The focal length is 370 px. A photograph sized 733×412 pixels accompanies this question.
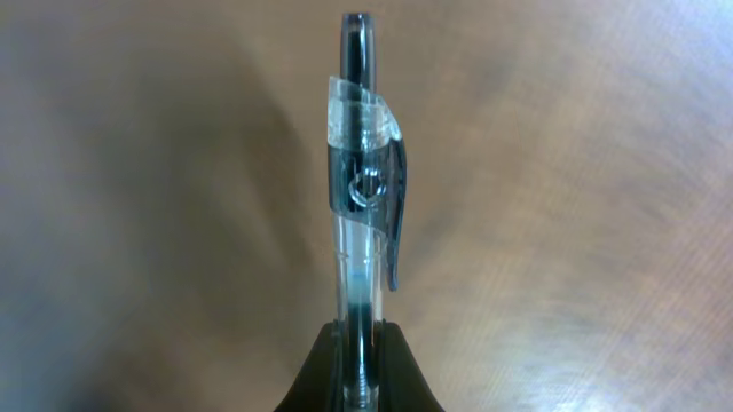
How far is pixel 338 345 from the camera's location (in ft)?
0.262

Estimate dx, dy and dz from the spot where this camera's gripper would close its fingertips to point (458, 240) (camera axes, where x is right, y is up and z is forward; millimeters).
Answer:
(35, 22, 42)

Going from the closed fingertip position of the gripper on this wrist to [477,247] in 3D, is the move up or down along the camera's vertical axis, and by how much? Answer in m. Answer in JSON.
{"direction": "up", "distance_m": 0.019}

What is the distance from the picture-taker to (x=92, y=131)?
0.160 meters

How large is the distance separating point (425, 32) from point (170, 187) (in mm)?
122

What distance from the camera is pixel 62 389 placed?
25.1 cm

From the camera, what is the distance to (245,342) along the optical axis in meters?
0.186

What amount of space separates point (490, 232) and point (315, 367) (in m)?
0.086

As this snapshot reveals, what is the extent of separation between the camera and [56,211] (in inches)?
7.26

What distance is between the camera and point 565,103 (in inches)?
4.36

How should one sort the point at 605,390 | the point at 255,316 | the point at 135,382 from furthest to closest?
the point at 135,382, the point at 255,316, the point at 605,390

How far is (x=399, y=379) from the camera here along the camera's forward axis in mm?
64

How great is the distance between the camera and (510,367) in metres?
0.152

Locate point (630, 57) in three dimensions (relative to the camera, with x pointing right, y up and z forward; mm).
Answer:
(74, 41, 102)

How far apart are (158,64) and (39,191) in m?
0.105

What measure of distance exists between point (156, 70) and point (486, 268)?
0.145 m

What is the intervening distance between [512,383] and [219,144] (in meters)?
0.155

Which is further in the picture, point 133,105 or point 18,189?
point 18,189

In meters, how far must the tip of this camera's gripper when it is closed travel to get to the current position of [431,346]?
0.074

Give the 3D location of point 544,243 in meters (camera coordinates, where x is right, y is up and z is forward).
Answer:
(0.063, -0.013, 0.129)

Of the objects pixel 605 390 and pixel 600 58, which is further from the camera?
pixel 605 390

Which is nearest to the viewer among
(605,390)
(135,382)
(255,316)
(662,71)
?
(662,71)

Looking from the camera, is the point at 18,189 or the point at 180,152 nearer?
the point at 180,152

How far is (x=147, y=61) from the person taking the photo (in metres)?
0.140

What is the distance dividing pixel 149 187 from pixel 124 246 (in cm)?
4.1

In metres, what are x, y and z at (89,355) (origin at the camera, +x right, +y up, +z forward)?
(-0.168, -0.093, 0.226)

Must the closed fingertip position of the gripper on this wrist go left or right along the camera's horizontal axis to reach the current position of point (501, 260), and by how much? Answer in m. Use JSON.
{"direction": "right", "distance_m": 0.050}
